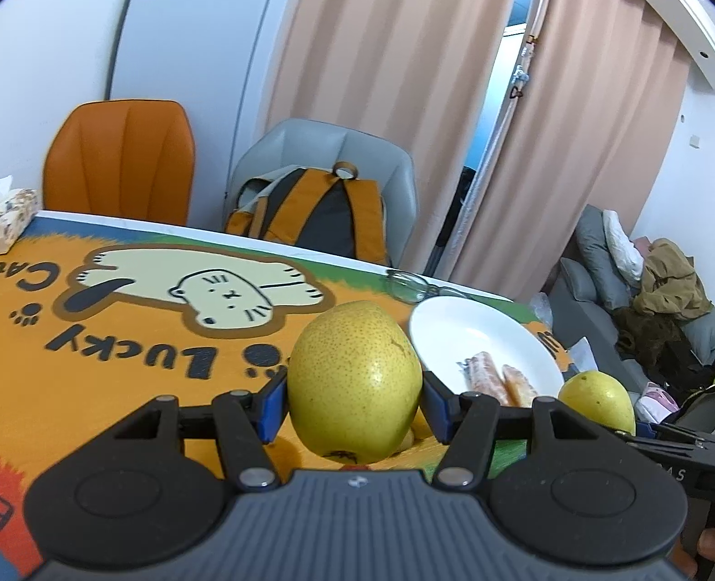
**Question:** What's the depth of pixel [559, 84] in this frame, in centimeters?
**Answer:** I'd estimate 125 cm.

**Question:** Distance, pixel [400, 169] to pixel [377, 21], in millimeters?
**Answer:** The distance is about 909 mm.

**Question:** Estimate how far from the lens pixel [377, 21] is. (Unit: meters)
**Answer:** Close to 1.11 m.

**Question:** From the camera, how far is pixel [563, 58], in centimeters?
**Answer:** 117 cm or so.

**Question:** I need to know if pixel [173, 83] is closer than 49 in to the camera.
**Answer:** yes

